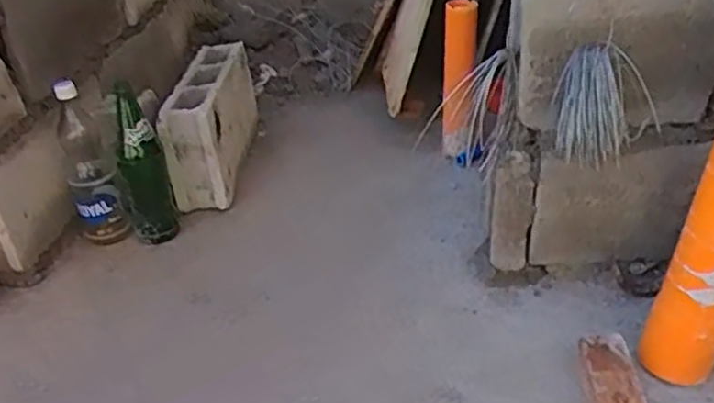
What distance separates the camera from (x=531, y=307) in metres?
1.014

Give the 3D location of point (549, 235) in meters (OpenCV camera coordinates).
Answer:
(0.282, 0.050, 1.014)

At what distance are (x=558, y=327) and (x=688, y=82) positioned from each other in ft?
1.203

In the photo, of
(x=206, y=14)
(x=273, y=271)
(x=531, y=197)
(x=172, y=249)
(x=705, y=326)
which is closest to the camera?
(x=705, y=326)

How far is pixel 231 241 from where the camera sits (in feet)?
3.815

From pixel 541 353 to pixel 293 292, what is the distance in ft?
1.261

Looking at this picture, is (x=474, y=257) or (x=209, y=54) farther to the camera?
(x=209, y=54)

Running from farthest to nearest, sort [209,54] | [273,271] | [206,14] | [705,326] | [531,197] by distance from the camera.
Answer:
1. [206,14]
2. [209,54]
3. [273,271]
4. [531,197]
5. [705,326]

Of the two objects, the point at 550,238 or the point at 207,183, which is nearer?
the point at 550,238

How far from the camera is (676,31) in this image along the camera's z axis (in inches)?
33.46

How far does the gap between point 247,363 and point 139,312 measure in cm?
23.2

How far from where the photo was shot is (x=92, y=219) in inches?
48.53

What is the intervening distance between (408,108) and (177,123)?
1.621ft

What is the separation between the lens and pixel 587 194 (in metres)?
0.972

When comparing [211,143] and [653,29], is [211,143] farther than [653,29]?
Yes

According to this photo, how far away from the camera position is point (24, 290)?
1149 millimetres

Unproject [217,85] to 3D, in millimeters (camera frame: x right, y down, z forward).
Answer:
(-286, -238, 1412)

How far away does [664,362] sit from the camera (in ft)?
2.734

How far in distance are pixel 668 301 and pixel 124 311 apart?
794 mm

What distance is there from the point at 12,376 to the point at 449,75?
951 mm

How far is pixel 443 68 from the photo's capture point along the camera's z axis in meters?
1.387

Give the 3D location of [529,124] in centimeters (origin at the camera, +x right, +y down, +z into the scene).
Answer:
(23.0, -10.3, 92.4)

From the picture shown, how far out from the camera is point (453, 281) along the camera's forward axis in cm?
107.1
